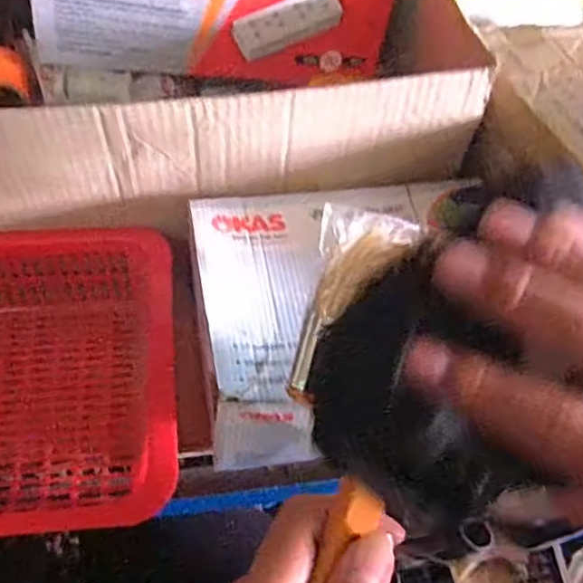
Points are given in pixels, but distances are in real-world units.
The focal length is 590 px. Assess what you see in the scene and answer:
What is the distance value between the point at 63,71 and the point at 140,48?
0.060 metres

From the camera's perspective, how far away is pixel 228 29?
441 mm

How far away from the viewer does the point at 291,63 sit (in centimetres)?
47.4

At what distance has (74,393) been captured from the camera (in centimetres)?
39.4

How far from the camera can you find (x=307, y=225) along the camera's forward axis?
0.379 m

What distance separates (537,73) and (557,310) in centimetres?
27.9

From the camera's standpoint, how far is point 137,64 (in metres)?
0.445

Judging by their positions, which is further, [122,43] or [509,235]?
[122,43]

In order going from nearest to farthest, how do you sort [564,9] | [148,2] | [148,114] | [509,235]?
[509,235] < [148,114] < [148,2] < [564,9]

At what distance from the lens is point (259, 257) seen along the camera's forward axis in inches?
14.11

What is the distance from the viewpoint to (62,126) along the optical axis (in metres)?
0.329

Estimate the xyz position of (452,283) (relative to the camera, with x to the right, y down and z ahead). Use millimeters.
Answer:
(51, -2, 197)

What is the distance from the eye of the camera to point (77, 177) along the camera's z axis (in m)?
0.363

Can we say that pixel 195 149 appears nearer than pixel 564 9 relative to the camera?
Yes

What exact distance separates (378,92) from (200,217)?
5.03 inches

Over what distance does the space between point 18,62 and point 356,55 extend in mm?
262

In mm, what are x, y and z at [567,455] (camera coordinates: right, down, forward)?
(84, 52, 185)

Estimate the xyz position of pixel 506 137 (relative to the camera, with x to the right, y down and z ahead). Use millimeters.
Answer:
(132, -95, 389)

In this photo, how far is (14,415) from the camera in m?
0.379

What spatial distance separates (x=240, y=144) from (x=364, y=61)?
17.0 cm

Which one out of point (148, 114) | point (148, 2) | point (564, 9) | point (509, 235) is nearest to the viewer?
point (509, 235)

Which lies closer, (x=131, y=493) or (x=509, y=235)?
(x=509, y=235)

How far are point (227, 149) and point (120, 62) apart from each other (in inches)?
5.74
